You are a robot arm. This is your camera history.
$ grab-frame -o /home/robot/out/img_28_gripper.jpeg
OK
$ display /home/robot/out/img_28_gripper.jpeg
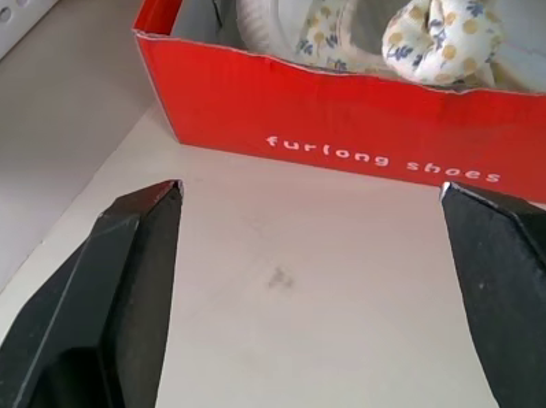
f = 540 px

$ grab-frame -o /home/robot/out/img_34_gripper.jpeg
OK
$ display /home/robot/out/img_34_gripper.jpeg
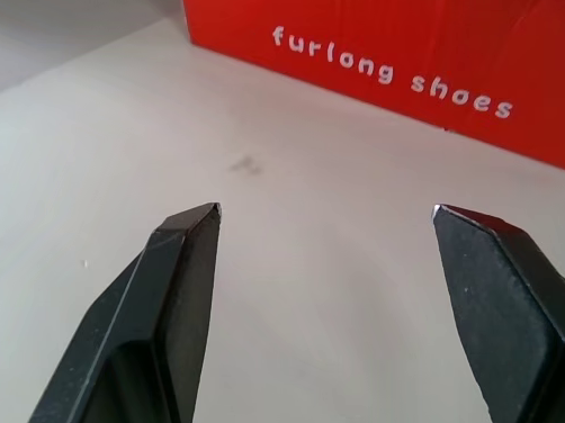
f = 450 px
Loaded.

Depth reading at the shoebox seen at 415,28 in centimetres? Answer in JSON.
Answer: {"value_cm": 16.2}
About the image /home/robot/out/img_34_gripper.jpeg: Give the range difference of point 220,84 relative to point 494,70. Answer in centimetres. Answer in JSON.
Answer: {"value_cm": 4.2}
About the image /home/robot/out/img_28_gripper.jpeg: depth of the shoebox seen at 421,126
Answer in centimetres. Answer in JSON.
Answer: {"value_cm": 21.3}
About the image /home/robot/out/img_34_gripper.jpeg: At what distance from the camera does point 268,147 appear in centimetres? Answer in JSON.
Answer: {"value_cm": 18.1}
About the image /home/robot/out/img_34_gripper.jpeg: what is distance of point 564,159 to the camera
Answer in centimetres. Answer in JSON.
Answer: {"value_cm": 17.7}
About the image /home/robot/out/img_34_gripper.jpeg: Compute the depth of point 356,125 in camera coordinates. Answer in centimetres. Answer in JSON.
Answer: {"value_cm": 19.1}
